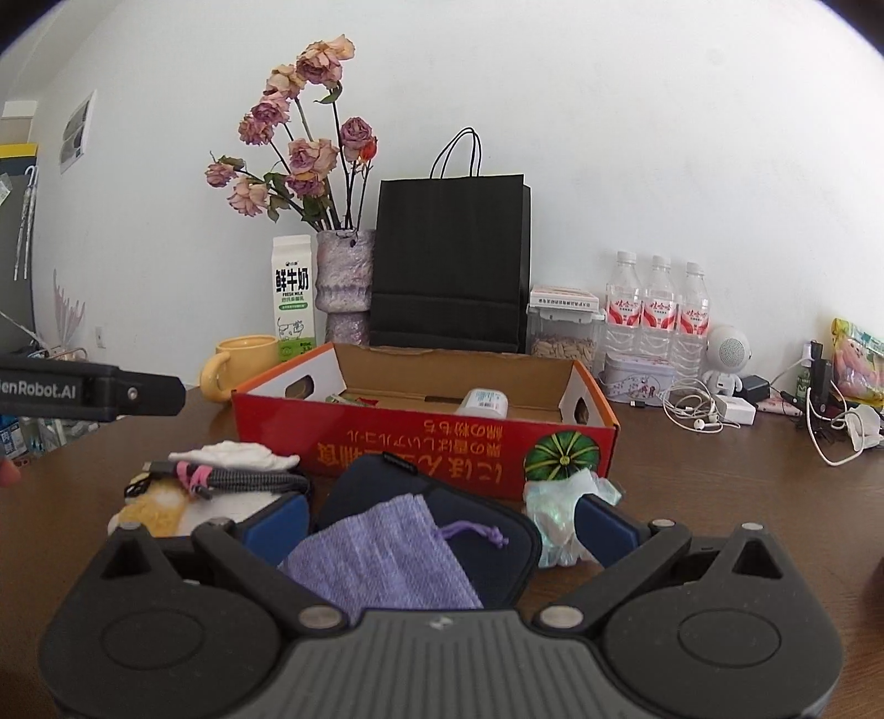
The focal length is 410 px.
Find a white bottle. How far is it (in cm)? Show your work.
Position in the image: (484, 402)
Endpoints: (461, 401), (508, 405)
Apparent size = √((508 − 461)² + (405 − 401)²) = 47 px
Real size ≈ 4.2 cm
Depth = focal length × real size ÷ apparent size = 410 × 4.2 ÷ 47 = 36.6 cm
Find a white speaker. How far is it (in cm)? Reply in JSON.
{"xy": [727, 354], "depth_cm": 55.9}
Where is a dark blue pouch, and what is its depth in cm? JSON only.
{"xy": [481, 548], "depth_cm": 19.5}
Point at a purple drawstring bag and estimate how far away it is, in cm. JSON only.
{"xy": [382, 559], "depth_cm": 20.0}
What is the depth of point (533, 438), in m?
0.30
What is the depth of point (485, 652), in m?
0.05
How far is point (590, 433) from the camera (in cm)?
29.3
